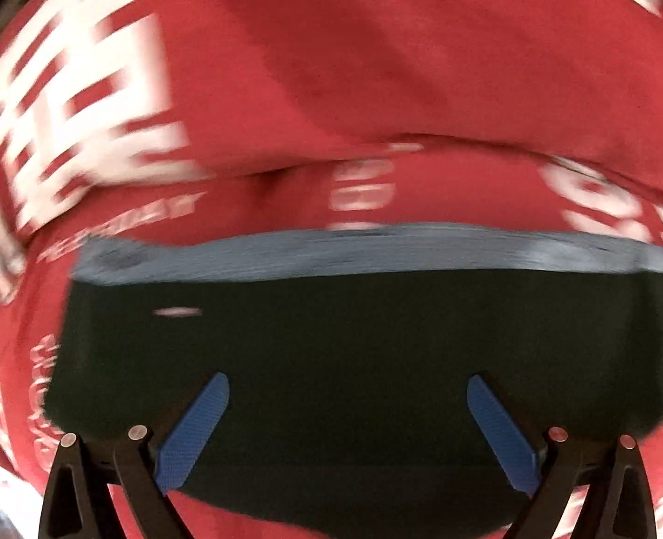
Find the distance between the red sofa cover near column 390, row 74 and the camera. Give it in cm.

Depth: 14.1 cm.

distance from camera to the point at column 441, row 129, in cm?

It's about 18.0 cm away.

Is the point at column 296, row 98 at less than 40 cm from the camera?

Yes.

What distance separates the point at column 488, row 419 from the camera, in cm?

Its depth is about 7.8 cm.

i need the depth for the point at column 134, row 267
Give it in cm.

21.0 cm, roughly.

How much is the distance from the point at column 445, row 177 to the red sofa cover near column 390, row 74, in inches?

Around 4.0 in, point to point.

